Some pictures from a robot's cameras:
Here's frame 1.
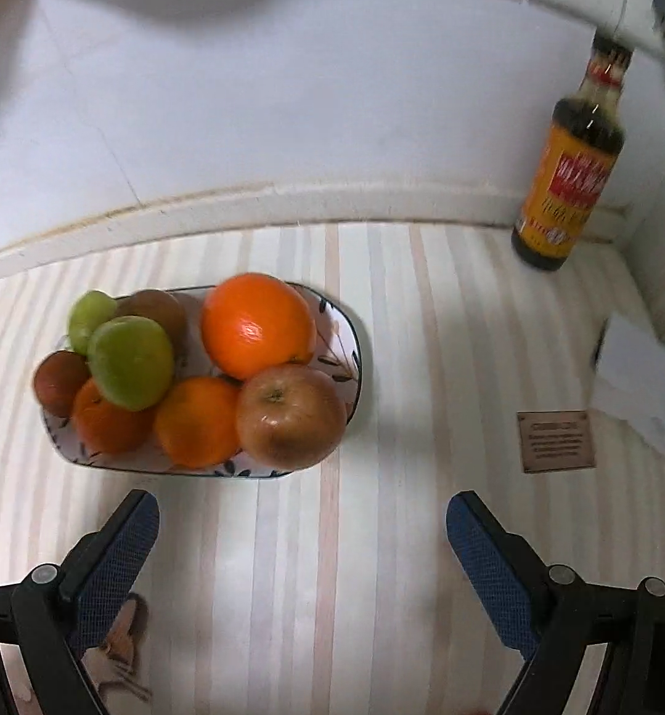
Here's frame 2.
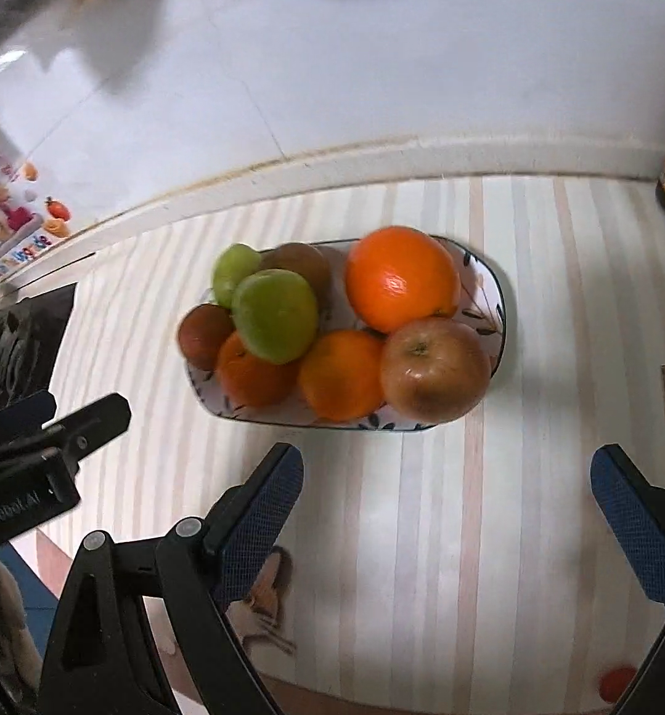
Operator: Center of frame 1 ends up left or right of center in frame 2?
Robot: Right
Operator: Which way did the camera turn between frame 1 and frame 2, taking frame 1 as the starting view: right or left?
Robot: Left
